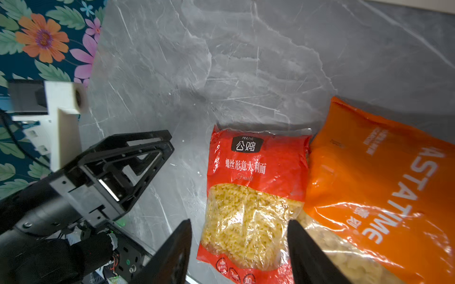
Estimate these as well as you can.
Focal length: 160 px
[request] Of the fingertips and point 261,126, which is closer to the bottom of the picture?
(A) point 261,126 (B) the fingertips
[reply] B
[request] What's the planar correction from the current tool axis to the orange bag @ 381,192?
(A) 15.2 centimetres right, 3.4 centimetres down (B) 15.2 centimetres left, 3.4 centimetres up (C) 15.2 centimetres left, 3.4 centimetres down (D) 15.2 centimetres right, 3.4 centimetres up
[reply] A
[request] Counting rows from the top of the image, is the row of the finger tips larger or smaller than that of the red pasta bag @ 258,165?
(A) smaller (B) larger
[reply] B
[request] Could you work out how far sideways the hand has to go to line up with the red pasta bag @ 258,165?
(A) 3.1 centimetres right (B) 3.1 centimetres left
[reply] A
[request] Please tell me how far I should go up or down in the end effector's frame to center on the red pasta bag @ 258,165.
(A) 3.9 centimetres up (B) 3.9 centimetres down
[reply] B
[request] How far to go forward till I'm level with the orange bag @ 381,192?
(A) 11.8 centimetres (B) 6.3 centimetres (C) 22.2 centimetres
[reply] B
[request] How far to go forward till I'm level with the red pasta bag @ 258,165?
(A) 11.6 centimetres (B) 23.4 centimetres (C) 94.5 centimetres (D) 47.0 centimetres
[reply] A
